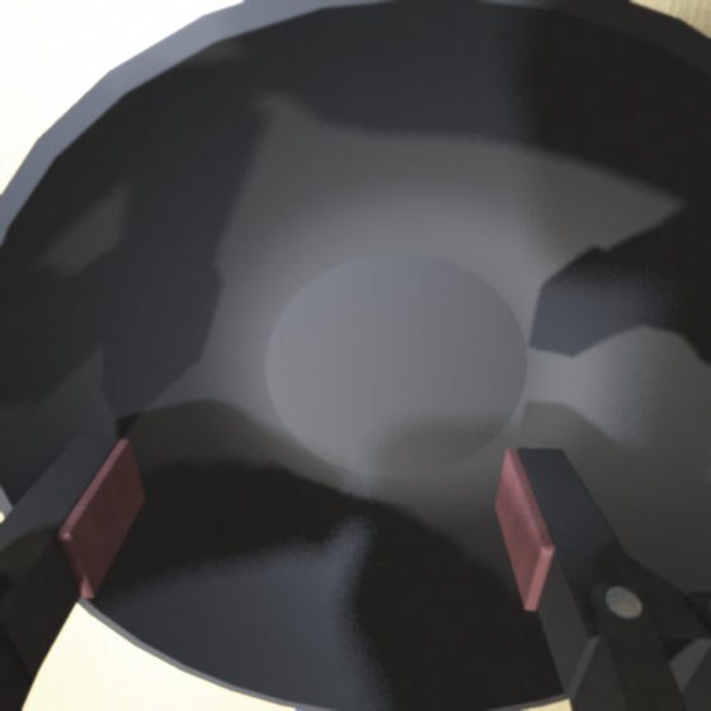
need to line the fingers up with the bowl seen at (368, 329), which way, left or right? right
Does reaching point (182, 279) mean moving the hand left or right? left
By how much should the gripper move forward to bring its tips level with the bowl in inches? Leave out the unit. 1.2
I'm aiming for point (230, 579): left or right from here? left
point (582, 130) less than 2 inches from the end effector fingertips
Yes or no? No
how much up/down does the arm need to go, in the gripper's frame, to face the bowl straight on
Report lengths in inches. 0.8 up
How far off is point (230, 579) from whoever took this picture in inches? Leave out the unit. 5.5
